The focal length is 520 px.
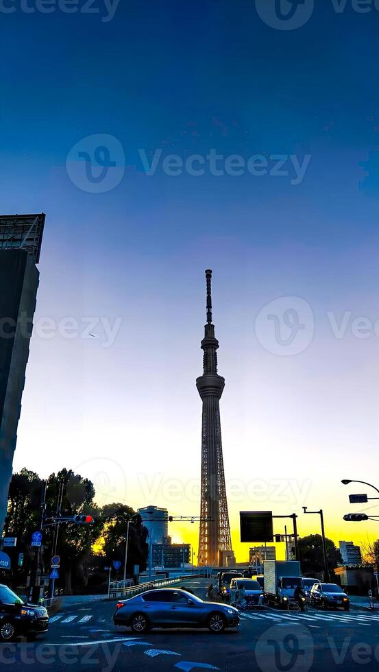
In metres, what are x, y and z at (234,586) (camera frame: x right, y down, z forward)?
(2.93, 16.49, 34.47)

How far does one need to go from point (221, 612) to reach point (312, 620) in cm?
768

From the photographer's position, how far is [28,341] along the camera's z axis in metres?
39.2

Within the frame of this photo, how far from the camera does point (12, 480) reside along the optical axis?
67.1 meters

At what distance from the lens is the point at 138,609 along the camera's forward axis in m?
18.0

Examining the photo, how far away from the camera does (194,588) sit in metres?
71.6

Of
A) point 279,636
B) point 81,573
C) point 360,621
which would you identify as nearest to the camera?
point 279,636

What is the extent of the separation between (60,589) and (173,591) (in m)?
47.3

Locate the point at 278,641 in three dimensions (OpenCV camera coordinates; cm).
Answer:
(260, 890, 1527)

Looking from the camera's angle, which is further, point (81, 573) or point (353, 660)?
point (81, 573)

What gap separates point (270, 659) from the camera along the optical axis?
12.0 meters

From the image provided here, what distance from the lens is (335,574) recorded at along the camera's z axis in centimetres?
7800

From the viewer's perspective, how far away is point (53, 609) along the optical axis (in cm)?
3278

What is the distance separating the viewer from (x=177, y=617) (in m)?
17.6

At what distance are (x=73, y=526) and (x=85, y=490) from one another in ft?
33.4

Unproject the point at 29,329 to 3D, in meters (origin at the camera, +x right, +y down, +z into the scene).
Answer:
(-11.99, -0.49, 39.16)

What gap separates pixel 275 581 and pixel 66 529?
41506 millimetres

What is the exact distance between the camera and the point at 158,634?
57.0 ft

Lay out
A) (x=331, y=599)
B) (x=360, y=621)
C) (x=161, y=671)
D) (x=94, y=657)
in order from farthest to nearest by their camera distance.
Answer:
1. (x=331, y=599)
2. (x=360, y=621)
3. (x=94, y=657)
4. (x=161, y=671)

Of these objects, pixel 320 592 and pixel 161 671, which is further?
pixel 320 592

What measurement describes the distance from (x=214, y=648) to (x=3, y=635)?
21.5 ft

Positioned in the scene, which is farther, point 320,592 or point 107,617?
point 320,592

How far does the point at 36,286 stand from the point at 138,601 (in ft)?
92.4
